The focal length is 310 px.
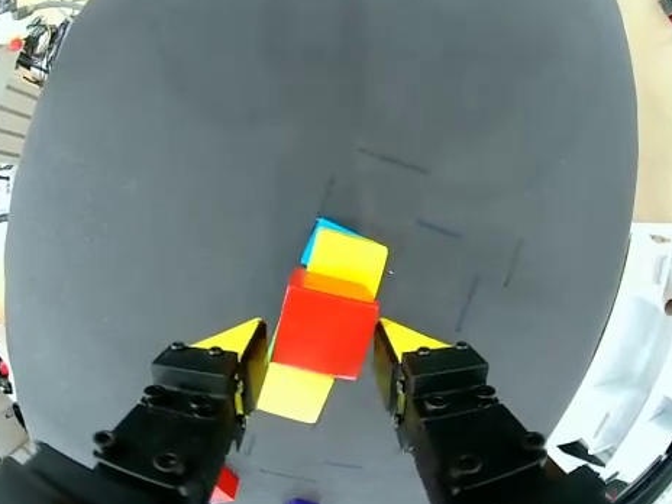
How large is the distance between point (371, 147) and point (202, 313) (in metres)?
0.174

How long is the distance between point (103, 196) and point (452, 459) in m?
0.273

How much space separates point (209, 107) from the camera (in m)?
0.193

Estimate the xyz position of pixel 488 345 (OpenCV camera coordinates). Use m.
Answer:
(0.129, 0.083, 0.230)

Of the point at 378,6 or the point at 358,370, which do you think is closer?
the point at 358,370

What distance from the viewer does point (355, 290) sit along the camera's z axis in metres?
0.104

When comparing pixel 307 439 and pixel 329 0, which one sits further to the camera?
pixel 307 439

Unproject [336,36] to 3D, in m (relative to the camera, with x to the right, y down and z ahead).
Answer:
(0.001, -0.162, 0.190)

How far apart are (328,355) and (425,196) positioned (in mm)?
152

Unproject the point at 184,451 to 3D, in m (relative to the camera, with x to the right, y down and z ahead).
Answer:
(-0.031, 0.044, 0.049)

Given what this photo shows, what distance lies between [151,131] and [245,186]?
93mm

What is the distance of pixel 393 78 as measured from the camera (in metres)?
0.197

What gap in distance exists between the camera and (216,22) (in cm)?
18.2

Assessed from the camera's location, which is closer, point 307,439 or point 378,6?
point 378,6

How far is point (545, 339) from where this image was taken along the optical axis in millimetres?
234

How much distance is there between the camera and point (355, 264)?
12.5 centimetres

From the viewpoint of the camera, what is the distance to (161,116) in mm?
191

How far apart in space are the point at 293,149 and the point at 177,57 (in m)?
0.130

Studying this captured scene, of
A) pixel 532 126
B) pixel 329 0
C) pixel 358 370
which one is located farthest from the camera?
pixel 532 126

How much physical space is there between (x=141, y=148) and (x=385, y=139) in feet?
0.616

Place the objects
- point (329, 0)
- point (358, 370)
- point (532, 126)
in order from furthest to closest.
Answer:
point (532, 126)
point (329, 0)
point (358, 370)

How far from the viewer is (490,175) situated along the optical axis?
211 mm

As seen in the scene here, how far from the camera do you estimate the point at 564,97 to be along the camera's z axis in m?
0.205
